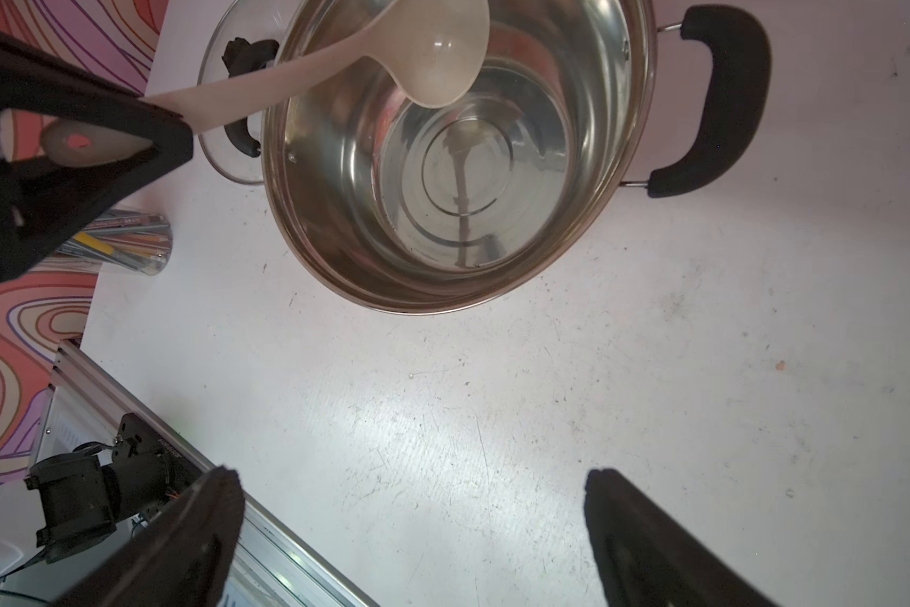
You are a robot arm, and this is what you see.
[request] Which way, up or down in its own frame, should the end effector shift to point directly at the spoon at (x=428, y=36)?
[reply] up
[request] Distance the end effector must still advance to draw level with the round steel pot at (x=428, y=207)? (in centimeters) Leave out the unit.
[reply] 28.7
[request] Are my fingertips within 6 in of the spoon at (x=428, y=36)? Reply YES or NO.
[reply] NO
